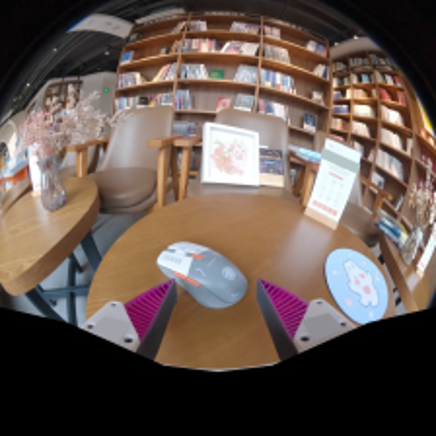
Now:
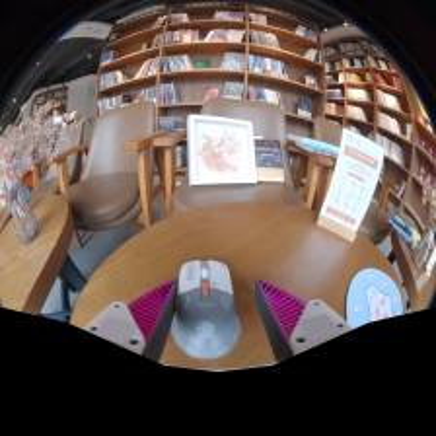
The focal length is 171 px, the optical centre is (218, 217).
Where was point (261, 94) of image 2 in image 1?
[270, 107]
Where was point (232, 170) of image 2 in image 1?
[239, 173]
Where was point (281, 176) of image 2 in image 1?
[281, 181]
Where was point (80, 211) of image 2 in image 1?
[102, 194]
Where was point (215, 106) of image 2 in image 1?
[227, 116]
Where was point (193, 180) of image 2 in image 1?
[205, 177]
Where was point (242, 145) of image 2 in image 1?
[249, 152]
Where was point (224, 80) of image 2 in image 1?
[237, 92]
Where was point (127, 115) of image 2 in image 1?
[147, 116]
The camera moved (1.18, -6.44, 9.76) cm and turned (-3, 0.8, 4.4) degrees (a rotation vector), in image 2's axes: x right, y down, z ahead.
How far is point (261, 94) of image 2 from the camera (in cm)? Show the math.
In image 1: (270, 107)
Lens distortion: too large to triangulate
Depth ≈ 128.1 cm
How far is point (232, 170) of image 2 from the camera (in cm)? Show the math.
In image 1: (239, 173)
Lens distortion: small
With the camera's turn undone = (239, 173) rotated by (3, -0.8, -4.4) degrees = (233, 162)
Parallax in y = 162 - 170 = -8 px, too small to triangulate
Depth ≈ 68.3 cm
